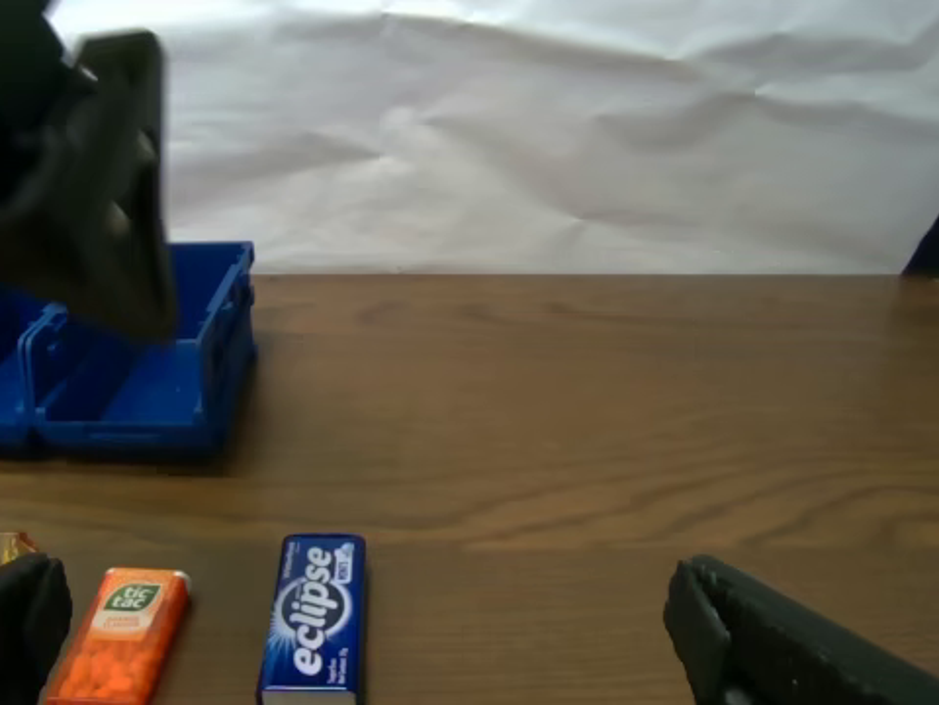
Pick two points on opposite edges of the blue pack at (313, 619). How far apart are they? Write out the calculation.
Real size ≈ 3.7 cm
Edges: (271, 618), (363, 621)
Apparent size = √((363 - 271)² + (621 - 618)²) = 92 px
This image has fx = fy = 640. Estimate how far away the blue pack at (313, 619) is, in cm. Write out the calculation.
Distance = focal length · real size / apparent size = 640 · 3.7 / 92 = 25.7 cm
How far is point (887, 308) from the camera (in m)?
0.56
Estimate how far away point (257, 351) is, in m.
0.50
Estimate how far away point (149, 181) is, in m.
0.16
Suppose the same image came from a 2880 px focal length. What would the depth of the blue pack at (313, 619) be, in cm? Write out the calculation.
Distance = focal length · real size / apparent size = 2880 · 3.7 / 92 = 115.8 cm
